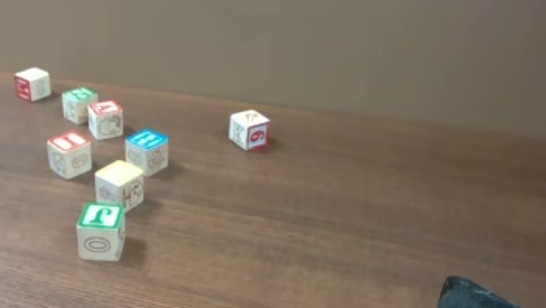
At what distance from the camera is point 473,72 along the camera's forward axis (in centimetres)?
59.7

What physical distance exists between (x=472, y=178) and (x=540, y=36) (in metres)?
0.177

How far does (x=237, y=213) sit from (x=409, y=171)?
0.192 m

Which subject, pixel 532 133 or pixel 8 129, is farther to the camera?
pixel 532 133

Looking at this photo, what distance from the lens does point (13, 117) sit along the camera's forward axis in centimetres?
53.1

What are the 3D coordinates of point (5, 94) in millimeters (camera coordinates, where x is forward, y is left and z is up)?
(582, 332, 73)

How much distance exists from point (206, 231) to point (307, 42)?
286 millimetres

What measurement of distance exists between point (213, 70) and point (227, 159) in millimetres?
163

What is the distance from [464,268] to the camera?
1.338ft

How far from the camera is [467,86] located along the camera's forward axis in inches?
23.81

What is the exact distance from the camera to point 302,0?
22.54 inches

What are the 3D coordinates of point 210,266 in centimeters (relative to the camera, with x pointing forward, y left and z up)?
(36.9, 4.6, -8.1)

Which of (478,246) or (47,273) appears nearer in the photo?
(47,273)

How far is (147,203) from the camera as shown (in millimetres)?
426

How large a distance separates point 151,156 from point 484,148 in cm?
36.3

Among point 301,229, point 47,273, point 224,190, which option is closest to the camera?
point 47,273

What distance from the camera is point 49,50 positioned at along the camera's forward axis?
63.0cm

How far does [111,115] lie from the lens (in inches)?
19.95

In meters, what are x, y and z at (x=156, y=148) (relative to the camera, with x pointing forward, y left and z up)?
(0.454, 0.107, 0.005)

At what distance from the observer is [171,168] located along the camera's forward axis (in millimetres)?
479

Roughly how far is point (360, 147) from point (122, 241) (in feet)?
0.958

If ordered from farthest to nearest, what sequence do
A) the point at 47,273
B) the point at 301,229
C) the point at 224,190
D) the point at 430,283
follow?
1. the point at 224,190
2. the point at 301,229
3. the point at 430,283
4. the point at 47,273

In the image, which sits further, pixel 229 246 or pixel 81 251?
pixel 229 246
